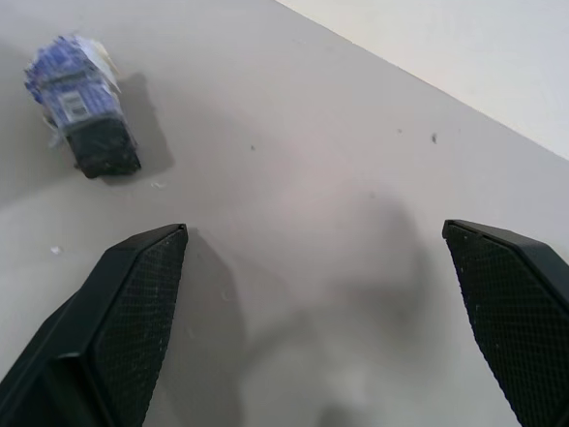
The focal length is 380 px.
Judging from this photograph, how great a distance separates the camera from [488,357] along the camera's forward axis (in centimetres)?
8.1

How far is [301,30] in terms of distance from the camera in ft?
0.524

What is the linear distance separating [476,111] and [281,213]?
0.099 meters

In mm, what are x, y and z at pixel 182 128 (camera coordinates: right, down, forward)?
(-33, -27, 121)

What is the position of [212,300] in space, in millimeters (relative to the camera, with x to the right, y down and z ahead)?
(-19, 23, 100)

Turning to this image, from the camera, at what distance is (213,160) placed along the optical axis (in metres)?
0.119

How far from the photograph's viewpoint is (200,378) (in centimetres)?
9.1

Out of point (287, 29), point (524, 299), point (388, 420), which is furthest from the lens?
point (287, 29)

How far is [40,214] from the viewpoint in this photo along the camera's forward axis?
4.10 inches

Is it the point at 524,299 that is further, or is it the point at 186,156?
the point at 186,156

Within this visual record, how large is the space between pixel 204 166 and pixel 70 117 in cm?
3.8

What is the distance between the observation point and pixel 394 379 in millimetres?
98

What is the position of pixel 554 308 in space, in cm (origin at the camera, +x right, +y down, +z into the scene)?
(4.4, 1.6, 6.2)

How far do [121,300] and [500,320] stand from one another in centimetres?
7.3

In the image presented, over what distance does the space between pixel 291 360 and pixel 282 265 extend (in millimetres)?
25

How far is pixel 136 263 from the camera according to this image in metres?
0.070

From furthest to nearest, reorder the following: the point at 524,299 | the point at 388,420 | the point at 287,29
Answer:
the point at 287,29, the point at 388,420, the point at 524,299

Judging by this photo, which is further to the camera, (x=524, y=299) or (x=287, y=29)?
(x=287, y=29)

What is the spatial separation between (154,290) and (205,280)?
0.083ft

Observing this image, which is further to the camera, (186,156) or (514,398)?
(186,156)

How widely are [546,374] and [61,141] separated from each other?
131 millimetres

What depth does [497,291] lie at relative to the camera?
0.077 metres

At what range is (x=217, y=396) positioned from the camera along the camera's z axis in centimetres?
9.0
